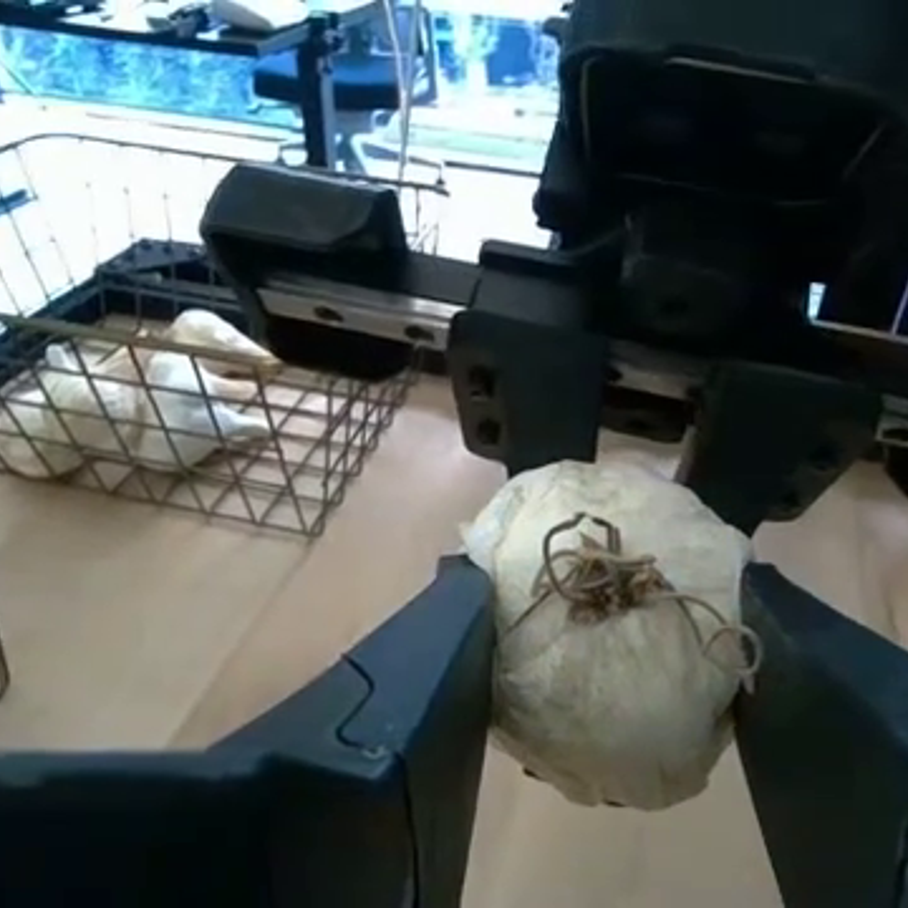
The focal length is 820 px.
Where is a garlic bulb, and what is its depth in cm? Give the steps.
Location: (611, 558)
Edge pixels: (603, 465), (621, 805)
Span in pixels = √((621 - 603)² + (805 - 465)²) = 340 px
True span ≈ 4.4 cm
Distance from the camera = focal length · true span / span in pixels = 820 · 4.4 / 340 = 10.6 cm
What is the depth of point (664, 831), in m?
0.311
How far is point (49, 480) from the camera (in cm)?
44.4
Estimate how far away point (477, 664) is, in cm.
8.6
